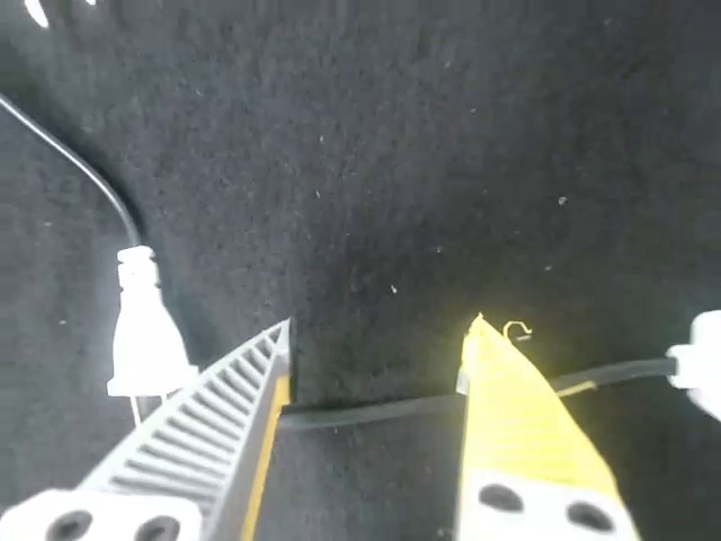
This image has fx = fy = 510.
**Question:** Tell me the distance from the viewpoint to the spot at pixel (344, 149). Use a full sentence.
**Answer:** The spot at pixel (344, 149) lies at roughly 0.139 meters from the camera.

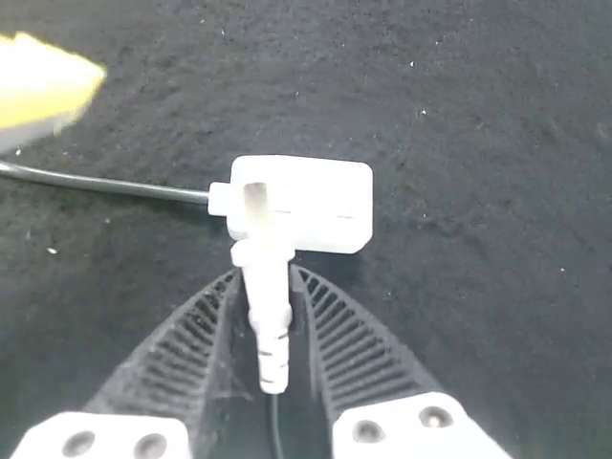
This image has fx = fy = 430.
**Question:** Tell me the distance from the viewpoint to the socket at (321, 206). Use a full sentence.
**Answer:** The socket at (321, 206) lies at roughly 0.150 meters from the camera.

